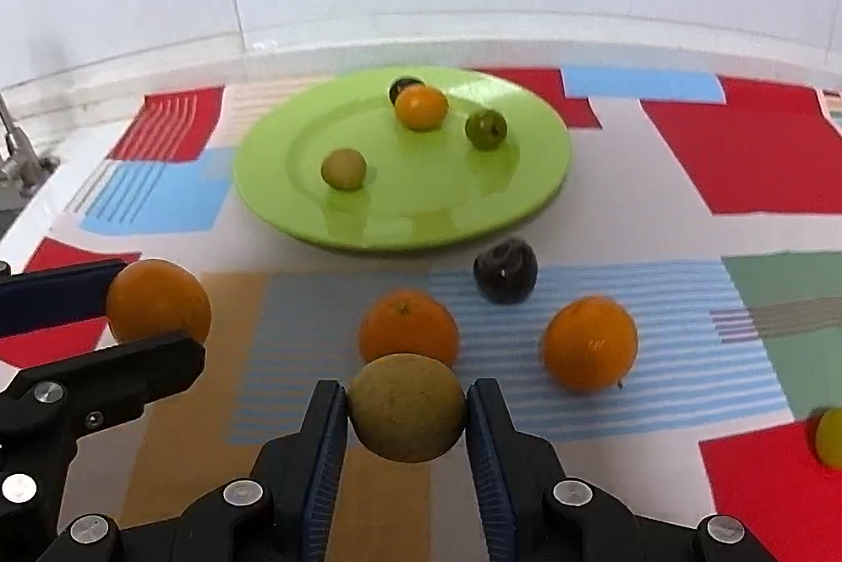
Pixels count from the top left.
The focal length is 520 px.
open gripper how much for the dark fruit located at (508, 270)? 1.2 in.
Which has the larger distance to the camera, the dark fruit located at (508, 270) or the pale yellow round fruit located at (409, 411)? The dark fruit.
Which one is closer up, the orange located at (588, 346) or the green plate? The orange.
